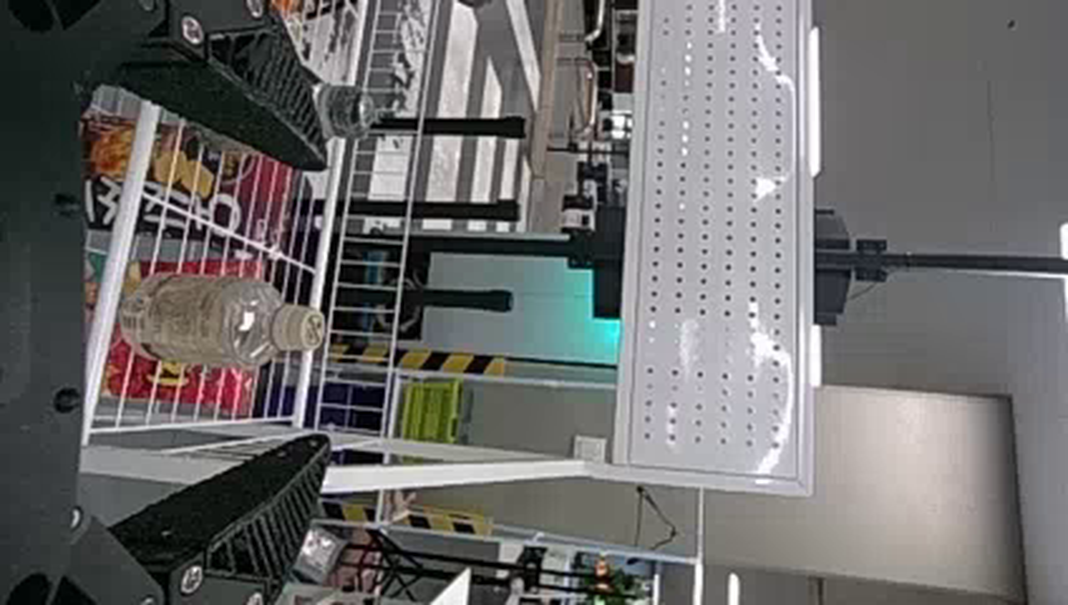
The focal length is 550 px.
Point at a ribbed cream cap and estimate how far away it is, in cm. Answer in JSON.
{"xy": [298, 326], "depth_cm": 36.5}
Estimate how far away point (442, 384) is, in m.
1.963
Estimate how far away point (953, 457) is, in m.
1.987
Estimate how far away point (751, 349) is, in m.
0.550
